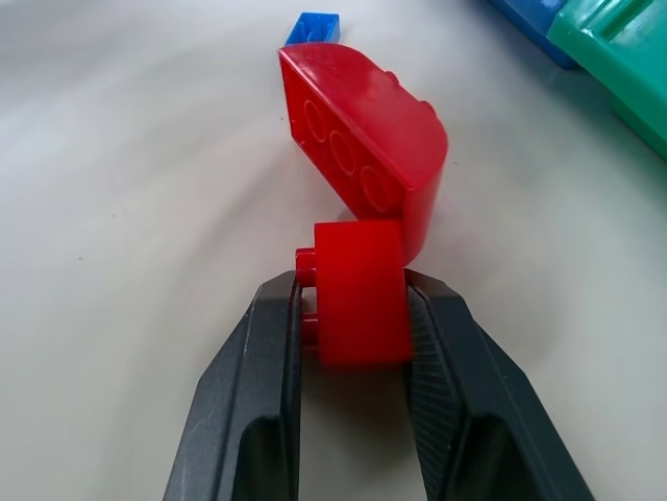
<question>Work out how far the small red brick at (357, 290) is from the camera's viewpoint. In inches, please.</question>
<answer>Around 3.3 inches.</answer>
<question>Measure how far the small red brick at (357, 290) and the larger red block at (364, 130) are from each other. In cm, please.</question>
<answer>It comes to 3.8 centimeters.</answer>
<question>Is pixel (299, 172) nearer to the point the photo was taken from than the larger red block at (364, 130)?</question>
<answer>No</answer>
